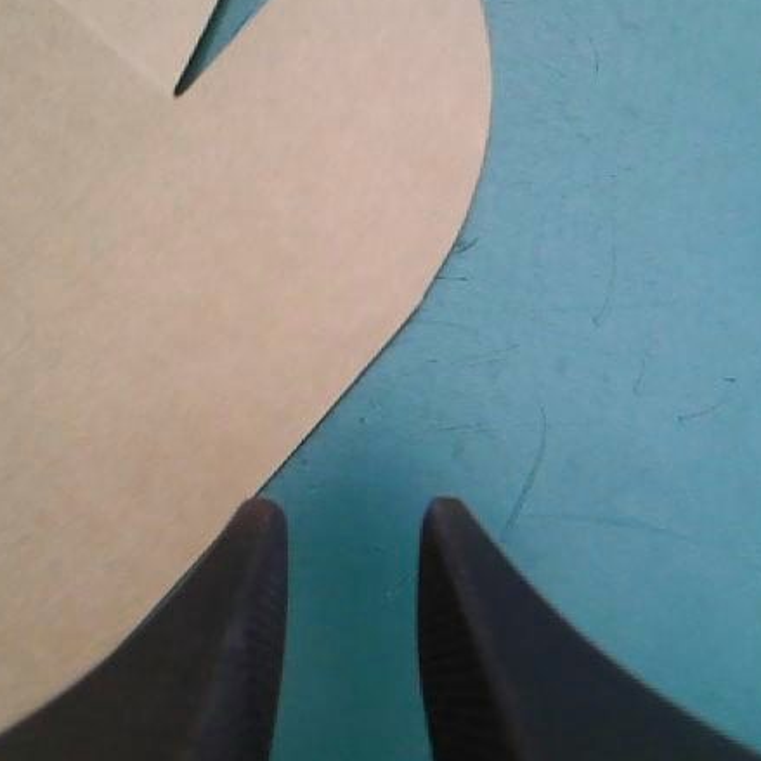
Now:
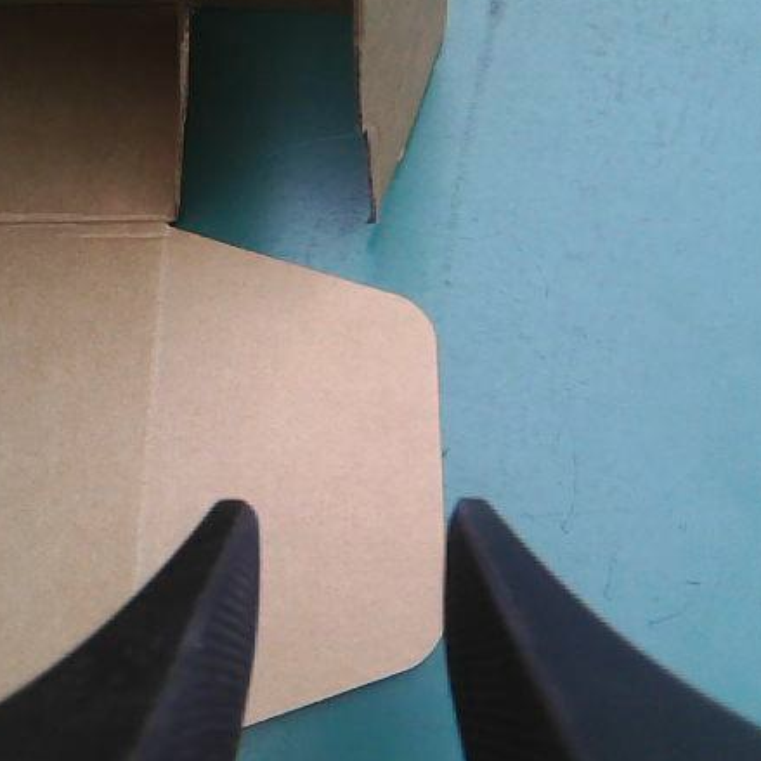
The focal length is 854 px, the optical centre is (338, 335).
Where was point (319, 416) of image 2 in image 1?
[339, 200]
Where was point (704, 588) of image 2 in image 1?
[741, 386]
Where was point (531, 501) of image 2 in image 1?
[563, 294]
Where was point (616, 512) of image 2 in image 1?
[654, 307]
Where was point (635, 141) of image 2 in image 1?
out of view
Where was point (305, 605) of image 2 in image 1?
[321, 393]
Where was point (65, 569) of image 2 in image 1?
[70, 350]
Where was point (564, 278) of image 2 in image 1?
[617, 51]
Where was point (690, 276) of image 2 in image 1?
[760, 51]
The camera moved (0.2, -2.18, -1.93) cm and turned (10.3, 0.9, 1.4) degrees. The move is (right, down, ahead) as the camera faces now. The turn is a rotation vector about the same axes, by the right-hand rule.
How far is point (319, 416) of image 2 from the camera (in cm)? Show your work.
Same point in image 1: (339, 200)
Lens distortion: small
Corrected for the turn = (339, 200) rotated by (-10.3, -0.9, -1.4) degrees = (324, 355)
Shift in y = 355 - 416 = -61 px
Pixels from centre = 355 - 335 = 20 px
Depth = (focal length * move down - pixels from centre * move ahead) / shift = (854 * (-2.18) - 20 * (-1.93)) / (-61) = (-1861.72 - (-38.6)) / (-61) = -1823.12 / (-61) = 29.9 cm
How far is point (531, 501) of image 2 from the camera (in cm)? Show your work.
Same point in image 1: (563, 294)
Lens distortion: small
Corrected for the turn = (563, 294) rotated by (-10.3, -0.9, -1.4) degrees = (551, 443)
Shift in y = 443 - 501 = -58 px
Pixels from centre = 443 - 335 = 108 px
Depth = (focal length * move down - pixels from centre * move ahead) / shift = (854 * (-2.18) - 108 * (-1.93)) / (-58) = (-1861.72 - (-208.44)) / (-58) = -1653.28 / (-58) = 28.5 cm
